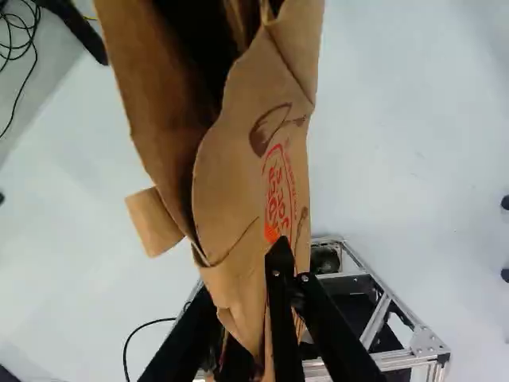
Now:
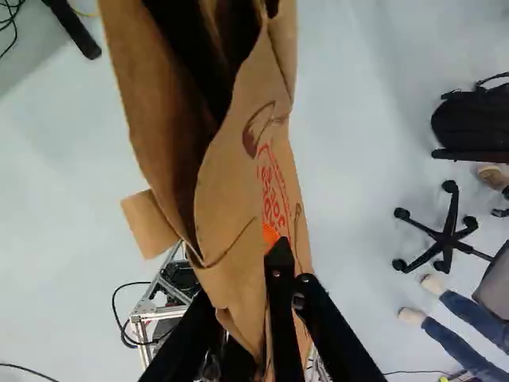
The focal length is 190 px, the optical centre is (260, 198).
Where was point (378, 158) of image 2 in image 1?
[472, 127]
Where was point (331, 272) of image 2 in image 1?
[411, 290]
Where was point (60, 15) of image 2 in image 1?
[69, 22]
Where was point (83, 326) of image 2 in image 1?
[129, 349]
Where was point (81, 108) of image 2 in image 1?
[103, 120]
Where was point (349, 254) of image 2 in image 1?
[437, 265]
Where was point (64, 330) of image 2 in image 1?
[112, 352]
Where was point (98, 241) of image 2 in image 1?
[134, 260]
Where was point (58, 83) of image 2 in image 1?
[79, 97]
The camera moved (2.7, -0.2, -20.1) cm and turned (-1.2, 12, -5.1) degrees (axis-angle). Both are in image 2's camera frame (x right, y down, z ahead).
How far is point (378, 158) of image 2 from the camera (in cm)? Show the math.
In image 1: (472, 127)
Lens distortion: too large to triangulate
Depth ≈ 112.1 cm
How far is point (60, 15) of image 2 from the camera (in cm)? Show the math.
In image 1: (69, 22)
Lens distortion: too large to triangulate
Depth ≈ 67.9 cm
